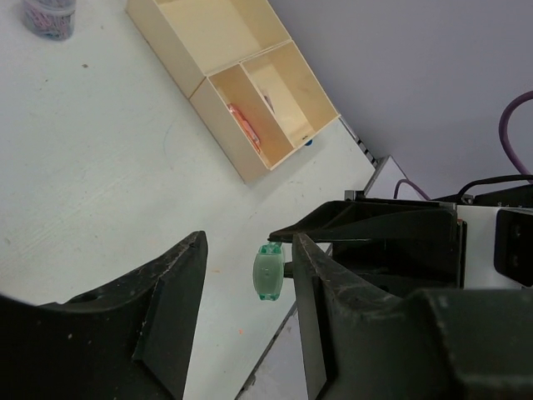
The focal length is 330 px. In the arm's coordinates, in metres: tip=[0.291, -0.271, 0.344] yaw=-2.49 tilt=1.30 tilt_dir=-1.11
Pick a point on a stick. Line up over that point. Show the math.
Stick: pixel (268, 273)
Where the gripper would land: (110, 290)
Offset right in the picture ≈ 0.013 m
Offset up in the picture ≈ -0.014 m, ignoring height (the point only appears above the landing spot because of the viewpoint)
Picture right, in the arm's axes = (cos(yaw), sin(yaw)) = (cos(-2.49), sin(-2.49)) = (-0.795, -0.606)
Picture up, in the arm's axes = (-sin(yaw), cos(yaw)) = (0.606, -0.795)
Move = offset right * picture right + offset up * picture up = 0.013 * (-0.795, -0.606) + (-0.014) * (0.606, -0.795) = (-0.019, 0.003) m
New position = tip + move = (0.291, -0.271) + (-0.019, 0.003) = (0.272, -0.268) m
Distance to move = sqrt((-0.019)^2 + 0.003^2) = 0.019 m
Lined up before the move (within 0.02 m)? 0.019 < 0.02, so yes
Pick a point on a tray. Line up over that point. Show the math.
Tray: pixel (217, 109)
Where the gripper would land: (110, 290)
Offset right in the picture ≈ 0.099 m
Offset up in the picture ≈ 0.267 m
Picture right, in the arm's axes = (cos(yaw), sin(yaw)) = (cos(-2.49), sin(-2.49)) = (-0.795, -0.606)
Picture up, in the arm's axes = (-sin(yaw), cos(yaw)) = (0.606, -0.795)
Move = offset right * picture right + offset up * picture up = 0.099 * (-0.795, -0.606) + 0.267 * (0.606, -0.795) = (0.083, -0.272) m
New position = tip + move = (0.291, -0.271) + (0.083, -0.272) = (0.374, -0.543) m
Distance to move = sqrt(0.083^2 + (-0.272)^2) = 0.284 m
Lined up before the move (within 0.02 m)? 0.284 >= 0.02, so no
